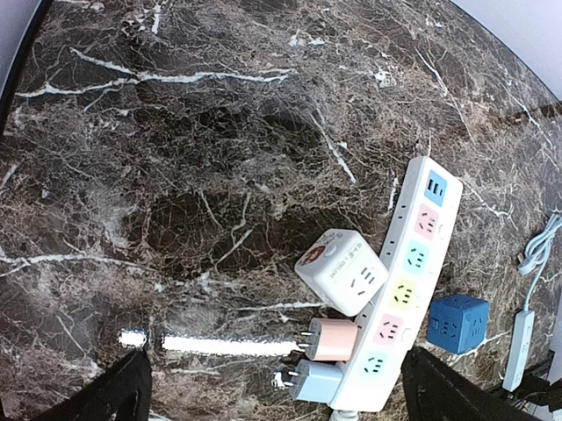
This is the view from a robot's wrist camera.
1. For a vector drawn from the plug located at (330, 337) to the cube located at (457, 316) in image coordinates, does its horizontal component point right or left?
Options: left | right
right
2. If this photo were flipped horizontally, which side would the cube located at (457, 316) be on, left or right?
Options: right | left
left
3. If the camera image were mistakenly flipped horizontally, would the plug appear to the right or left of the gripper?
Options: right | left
left
